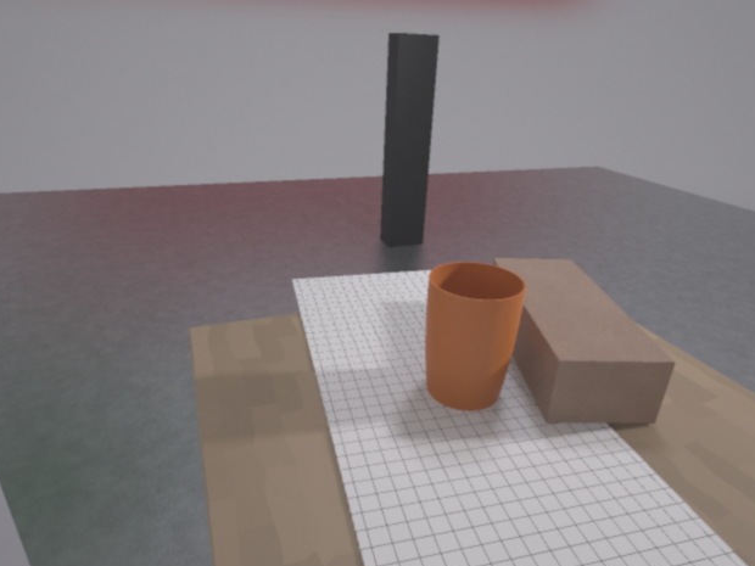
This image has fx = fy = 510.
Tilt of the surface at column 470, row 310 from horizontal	90°
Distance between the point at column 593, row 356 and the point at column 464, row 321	13 centimetres
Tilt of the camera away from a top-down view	66°
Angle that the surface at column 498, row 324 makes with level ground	89°
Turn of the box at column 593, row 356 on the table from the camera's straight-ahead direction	3°
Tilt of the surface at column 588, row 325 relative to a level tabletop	0°
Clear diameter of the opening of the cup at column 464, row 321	9 centimetres
